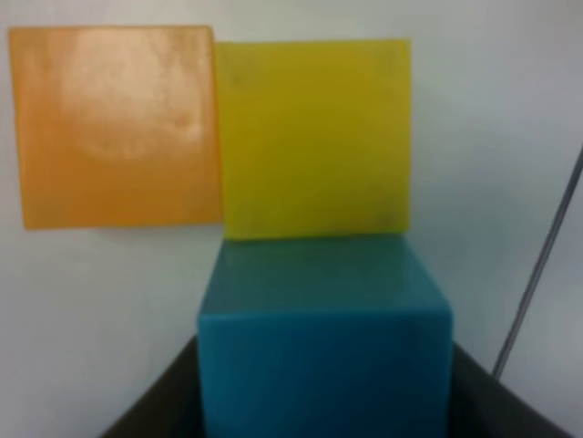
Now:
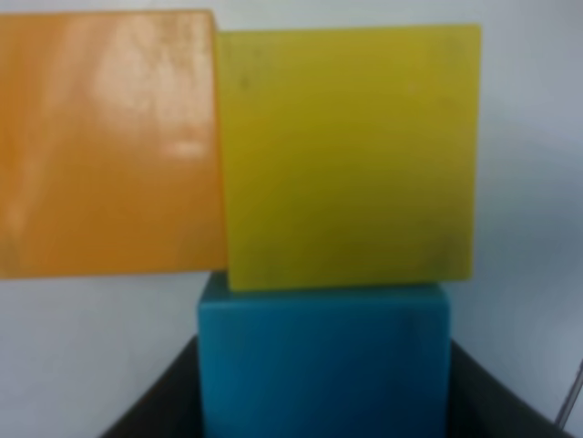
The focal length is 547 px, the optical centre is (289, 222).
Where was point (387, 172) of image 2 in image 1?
[344, 145]
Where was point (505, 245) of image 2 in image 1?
[448, 209]
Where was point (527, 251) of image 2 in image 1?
[467, 214]
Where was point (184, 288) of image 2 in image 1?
[186, 246]
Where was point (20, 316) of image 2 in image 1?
[52, 269]
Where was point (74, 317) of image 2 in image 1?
[96, 270]
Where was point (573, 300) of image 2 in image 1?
[505, 254]
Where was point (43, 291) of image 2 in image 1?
[71, 249]
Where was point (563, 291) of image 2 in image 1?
[497, 247]
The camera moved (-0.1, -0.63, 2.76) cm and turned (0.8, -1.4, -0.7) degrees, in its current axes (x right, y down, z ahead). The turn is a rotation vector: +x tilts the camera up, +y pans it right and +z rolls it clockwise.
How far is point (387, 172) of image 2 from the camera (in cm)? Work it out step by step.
Same point in image 1: (344, 145)
Lens distortion: small
Corrected for the turn = (344, 145) rotated by (-0.8, 1.4, 0.7) degrees = (358, 153)
Disparity in x = 358 − 387 = -29 px
Pixels from centre = 358 − 289 = 69 px
Depth = (focal length × move right − pixels from centre × move ahead) ÷ disparity = (547 × (-0.1) − 69 × 2.76) ÷ (-29) = (-54.7 − 190.44) ÷ (-29) = -245.14 ÷ (-29) = 8.5 cm
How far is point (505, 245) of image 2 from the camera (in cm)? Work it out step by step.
Same point in image 1: (448, 209)
Lens distortion: small
Corrected for the turn = (448, 209) rotated by (-0.8, 1.4, 0.7) degrees = (463, 219)
Disparity in x = 463 − 505 = -42 px
Pixels from centre = 463 − 289 = 174 px
Depth = (focal length × move right − pixels from centre × move ahead) ÷ disparity = (547 × (-0.1) − 174 × 2.76) ÷ (-42) = (-54.7 − 480.24) ÷ (-42) = -534.94 ÷ (-42) = 12.7 cm
